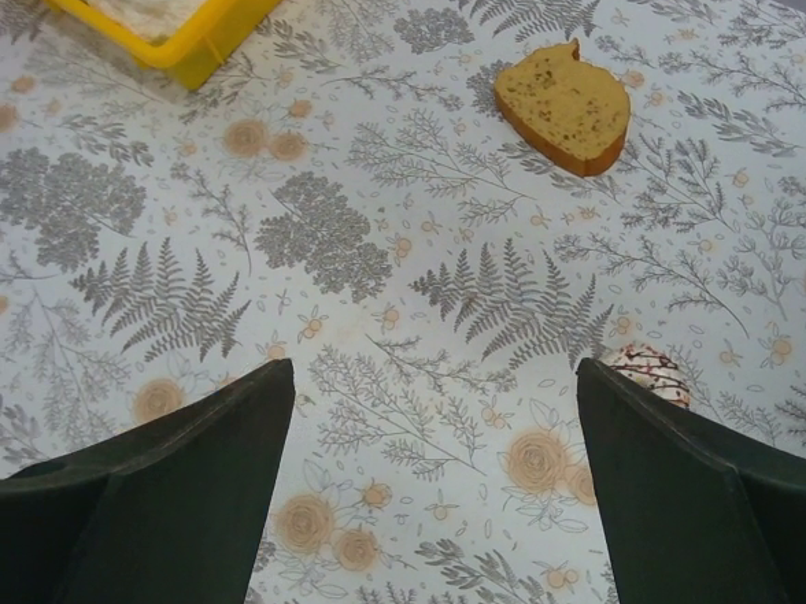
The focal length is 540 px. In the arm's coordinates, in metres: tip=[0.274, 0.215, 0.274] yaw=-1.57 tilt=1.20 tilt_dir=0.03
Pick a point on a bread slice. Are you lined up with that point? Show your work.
Bread slice: at (568, 106)
Spot straight below the gripper: (464, 441)
Error right in the image ≈ 0.089 m
Error up in the image ≈ 0.262 m
Image right, in the arm's axes = (cos(yaw), sin(yaw)) = (cos(-1.57), sin(-1.57)) = (0.001, -1.000)
Image up, in the arm's axes = (-sin(yaw), cos(yaw)) = (1.000, 0.001)
Move = error right * image right + error up * image up = 0.089 * (0.001, -1.000) + 0.262 * (1.000, 0.001) = (0.262, -0.089) m
Goal = tip + move = (0.274, 0.215) + (0.262, -0.089) = (0.536, 0.126) m
Length of the move = sqrt(0.262^2 + (-0.089)^2) = 0.277 m
Lined up (within 0.02 m)? 0.277 >= 0.02, so no
